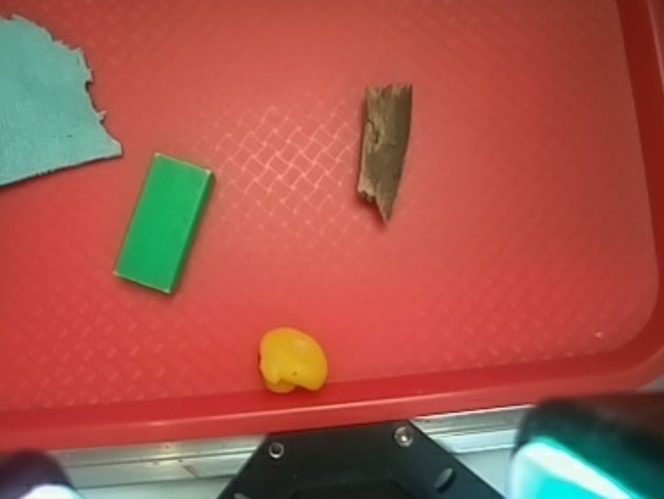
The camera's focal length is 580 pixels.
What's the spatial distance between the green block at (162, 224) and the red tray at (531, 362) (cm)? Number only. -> 18.7
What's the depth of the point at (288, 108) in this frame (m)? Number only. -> 0.286
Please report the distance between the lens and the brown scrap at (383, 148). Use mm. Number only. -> 277
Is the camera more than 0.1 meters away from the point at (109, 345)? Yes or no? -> yes
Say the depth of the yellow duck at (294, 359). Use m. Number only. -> 0.257
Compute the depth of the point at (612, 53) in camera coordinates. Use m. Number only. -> 0.300
